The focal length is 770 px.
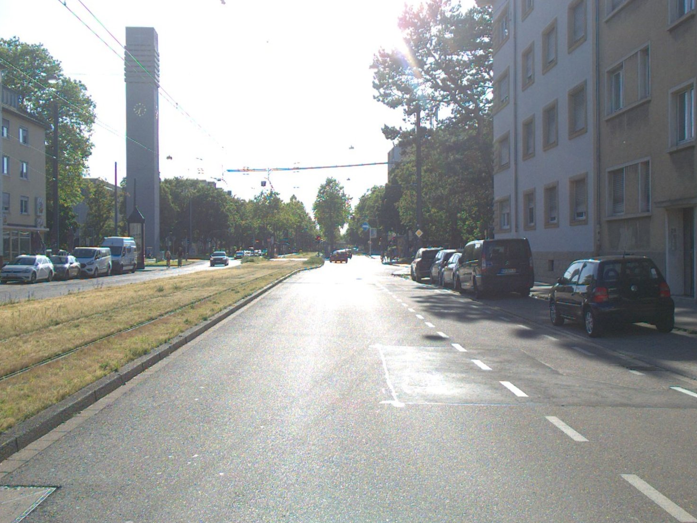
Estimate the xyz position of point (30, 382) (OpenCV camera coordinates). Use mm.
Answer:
(-3394, 1235, 8213)

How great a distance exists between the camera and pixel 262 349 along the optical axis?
12484 mm

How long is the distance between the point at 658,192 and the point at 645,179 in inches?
47.8

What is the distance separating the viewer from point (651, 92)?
21.9 metres

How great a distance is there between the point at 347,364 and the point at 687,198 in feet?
39.8

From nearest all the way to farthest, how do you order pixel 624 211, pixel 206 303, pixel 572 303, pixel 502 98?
pixel 572 303 → pixel 206 303 → pixel 624 211 → pixel 502 98

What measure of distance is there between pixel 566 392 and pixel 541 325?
894 centimetres

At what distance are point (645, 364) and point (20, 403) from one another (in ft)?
29.3

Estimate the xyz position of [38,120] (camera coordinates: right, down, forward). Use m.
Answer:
(-28.55, -12.38, 70.64)

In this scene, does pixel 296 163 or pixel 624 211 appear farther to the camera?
pixel 296 163

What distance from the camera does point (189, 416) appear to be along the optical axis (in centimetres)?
740

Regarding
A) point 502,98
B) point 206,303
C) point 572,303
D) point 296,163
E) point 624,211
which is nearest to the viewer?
point 572,303

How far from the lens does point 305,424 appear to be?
7.03 meters

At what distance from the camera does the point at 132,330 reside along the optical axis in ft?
45.5

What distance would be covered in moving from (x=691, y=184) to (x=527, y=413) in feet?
46.4

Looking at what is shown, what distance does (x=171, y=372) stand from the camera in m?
9.91

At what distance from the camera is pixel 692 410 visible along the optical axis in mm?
8084

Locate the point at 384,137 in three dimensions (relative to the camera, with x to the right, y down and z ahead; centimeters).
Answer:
(267, -875, 5672)

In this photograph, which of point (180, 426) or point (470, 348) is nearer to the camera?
point (180, 426)

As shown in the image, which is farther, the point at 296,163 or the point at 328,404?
the point at 296,163

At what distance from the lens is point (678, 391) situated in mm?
9222

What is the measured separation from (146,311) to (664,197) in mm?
14093

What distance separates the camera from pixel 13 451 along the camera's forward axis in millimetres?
5720
